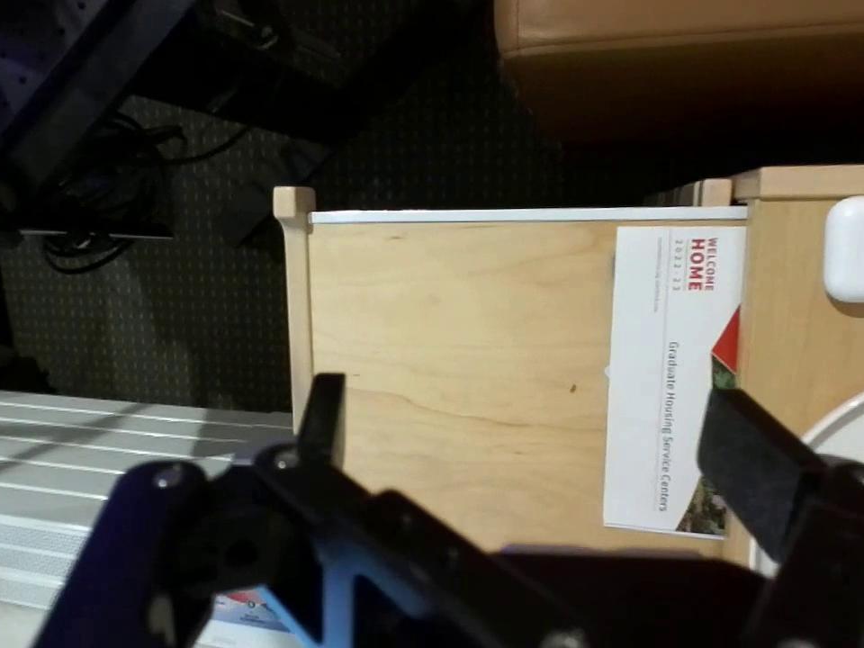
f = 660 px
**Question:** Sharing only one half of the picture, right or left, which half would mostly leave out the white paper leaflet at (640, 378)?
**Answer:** left

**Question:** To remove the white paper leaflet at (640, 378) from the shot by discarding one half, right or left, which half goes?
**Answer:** right

